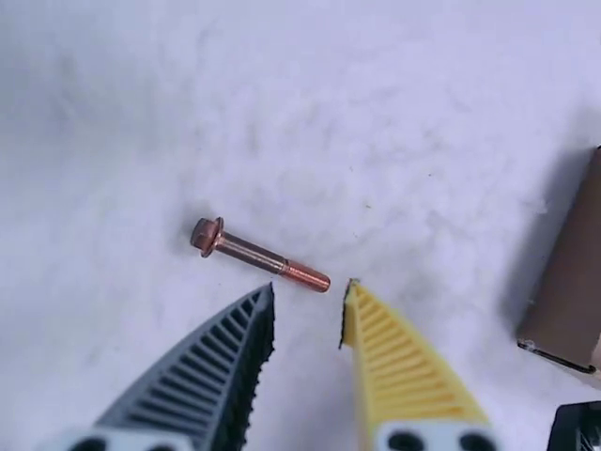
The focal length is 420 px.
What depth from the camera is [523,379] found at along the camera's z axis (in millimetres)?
277

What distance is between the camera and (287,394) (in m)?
0.222

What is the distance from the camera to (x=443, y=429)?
7.5 centimetres

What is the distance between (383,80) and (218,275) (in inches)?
5.63

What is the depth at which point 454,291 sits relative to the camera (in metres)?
0.259

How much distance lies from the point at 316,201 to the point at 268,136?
0.140 feet

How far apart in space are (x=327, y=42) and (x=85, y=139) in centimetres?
13.2

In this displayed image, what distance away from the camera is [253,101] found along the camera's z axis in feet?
0.710

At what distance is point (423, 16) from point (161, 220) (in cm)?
19.2

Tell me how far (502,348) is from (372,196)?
133 mm

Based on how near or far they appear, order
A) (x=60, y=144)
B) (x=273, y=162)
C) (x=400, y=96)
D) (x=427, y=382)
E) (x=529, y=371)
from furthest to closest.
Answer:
1. (x=529, y=371)
2. (x=400, y=96)
3. (x=273, y=162)
4. (x=60, y=144)
5. (x=427, y=382)

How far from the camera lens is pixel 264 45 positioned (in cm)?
21.8

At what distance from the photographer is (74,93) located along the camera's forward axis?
0.189 m

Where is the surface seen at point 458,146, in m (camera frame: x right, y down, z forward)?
(0.096, -0.049, 0.261)

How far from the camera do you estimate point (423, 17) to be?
0.828 ft

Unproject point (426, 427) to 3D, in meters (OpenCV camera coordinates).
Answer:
(0.022, 0.035, 0.075)

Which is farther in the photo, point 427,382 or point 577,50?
point 577,50

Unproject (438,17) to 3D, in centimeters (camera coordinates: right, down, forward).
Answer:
(8.2, -12.6, 25.6)

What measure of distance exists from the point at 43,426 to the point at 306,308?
12.9 centimetres

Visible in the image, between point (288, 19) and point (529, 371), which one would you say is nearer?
point (288, 19)

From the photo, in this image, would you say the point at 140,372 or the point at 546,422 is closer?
the point at 140,372

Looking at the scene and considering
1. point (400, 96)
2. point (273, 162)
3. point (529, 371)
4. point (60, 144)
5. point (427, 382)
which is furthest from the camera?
point (529, 371)

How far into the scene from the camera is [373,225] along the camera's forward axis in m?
0.240
